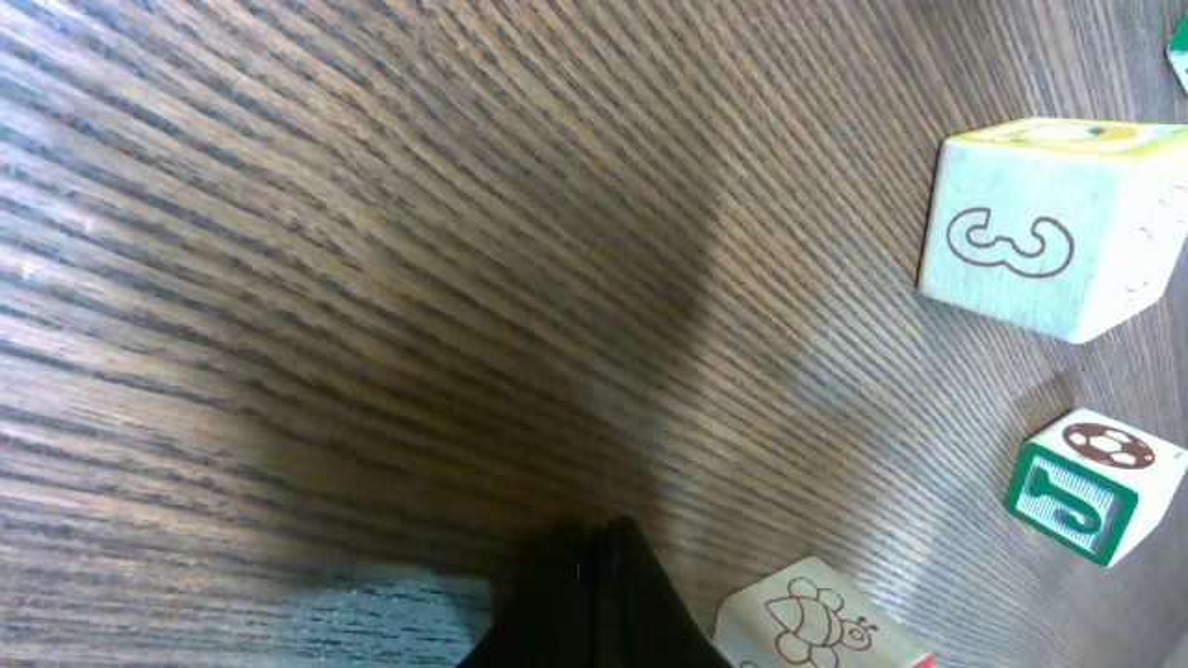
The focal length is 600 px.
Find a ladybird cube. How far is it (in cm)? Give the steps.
Location: (1099, 472)
Edges: (1062, 543), (1122, 423)
Apparent size = √((1122 − 1062)² + (543 − 423)²) = 134 px
Actual size ≈ 4.1 cm
Distance from the camera = focal length × actual size / apparent size = 600 × 4.1 / 134 = 18.4 cm
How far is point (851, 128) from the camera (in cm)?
9.5
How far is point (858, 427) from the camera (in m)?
0.130
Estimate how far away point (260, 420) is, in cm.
6.5
